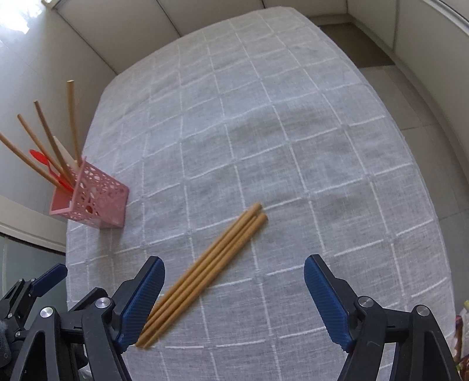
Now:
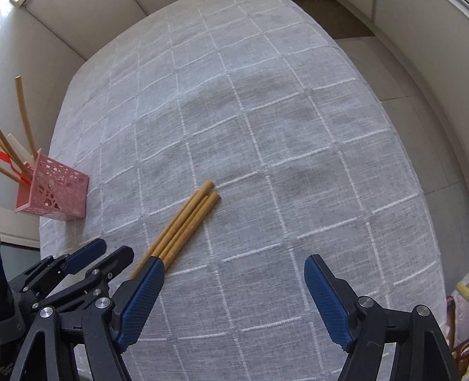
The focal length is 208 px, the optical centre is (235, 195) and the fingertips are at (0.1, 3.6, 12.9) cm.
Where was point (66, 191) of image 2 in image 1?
[107, 200]
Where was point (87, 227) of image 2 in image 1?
[125, 237]
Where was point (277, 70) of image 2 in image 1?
[317, 105]
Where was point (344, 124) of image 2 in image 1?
[374, 159]
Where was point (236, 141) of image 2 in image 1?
[282, 169]
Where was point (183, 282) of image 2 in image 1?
[228, 293]
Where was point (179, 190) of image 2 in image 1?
[227, 209]
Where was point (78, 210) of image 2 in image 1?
[117, 220]
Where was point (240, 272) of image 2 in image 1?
[283, 285]
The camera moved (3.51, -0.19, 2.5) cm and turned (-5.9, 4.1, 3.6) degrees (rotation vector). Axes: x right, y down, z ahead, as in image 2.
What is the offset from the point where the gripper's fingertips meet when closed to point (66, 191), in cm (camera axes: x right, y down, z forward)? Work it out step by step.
In image 1: (107, 200)
Lens distortion: too large to triangulate
Depth by eye: about 22.0 cm
Right of the camera: about -23.6 cm
Down from the camera: about -0.6 cm
Offset = (right, down, depth) - fingertips = (-23.6, -0.6, 22.0) - (0.1, 3.6, 12.9) = (-23.7, -4.2, 9.1) cm
Between the fingers? no
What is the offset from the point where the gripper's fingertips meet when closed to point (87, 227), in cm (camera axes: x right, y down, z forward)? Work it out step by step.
In image 1: (125, 237)
Lens distortion: too large to triangulate
Depth by eye: about 24.4 cm
Right of the camera: about -21.5 cm
Down from the camera: about 4.7 cm
Offset = (right, down, depth) - fingertips = (-21.5, 4.7, 24.4) - (0.1, 3.6, 12.9) = (-21.6, 1.1, 11.5) cm
Between the fingers? no
